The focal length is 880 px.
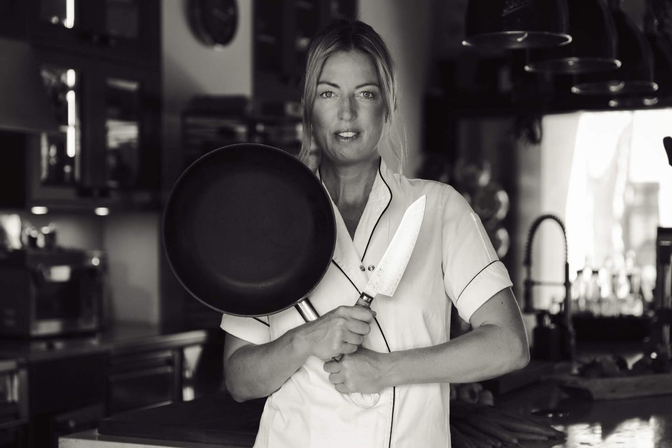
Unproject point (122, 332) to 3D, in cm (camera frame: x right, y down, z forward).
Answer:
(-90, 46, 370)

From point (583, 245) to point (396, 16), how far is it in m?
2.43

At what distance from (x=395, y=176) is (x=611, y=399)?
119 centimetres

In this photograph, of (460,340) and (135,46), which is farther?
(135,46)

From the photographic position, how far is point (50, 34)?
3.36 metres

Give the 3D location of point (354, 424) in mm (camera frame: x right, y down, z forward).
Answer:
(28, 316, 1381)

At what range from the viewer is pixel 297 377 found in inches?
55.7

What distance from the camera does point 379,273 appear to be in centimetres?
129

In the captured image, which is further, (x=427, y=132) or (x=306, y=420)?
(x=427, y=132)

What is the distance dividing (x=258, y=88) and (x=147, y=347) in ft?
5.81

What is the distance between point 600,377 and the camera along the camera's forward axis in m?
2.39

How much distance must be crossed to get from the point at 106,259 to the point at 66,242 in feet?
0.71

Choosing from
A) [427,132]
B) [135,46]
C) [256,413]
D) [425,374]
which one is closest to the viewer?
[425,374]

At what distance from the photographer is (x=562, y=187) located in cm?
734

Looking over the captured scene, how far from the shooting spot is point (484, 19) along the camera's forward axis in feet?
6.82

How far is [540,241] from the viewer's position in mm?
7312

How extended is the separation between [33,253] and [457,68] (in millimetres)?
4265

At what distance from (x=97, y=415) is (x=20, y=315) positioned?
1.60ft

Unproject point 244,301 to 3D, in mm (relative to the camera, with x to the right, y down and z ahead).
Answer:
(-152, 128, 1453)

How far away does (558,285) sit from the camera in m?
3.14

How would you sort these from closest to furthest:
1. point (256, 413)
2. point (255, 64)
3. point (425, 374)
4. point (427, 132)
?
point (425, 374), point (256, 413), point (255, 64), point (427, 132)

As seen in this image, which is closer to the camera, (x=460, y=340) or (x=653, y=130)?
(x=460, y=340)

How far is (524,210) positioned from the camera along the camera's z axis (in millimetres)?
7328
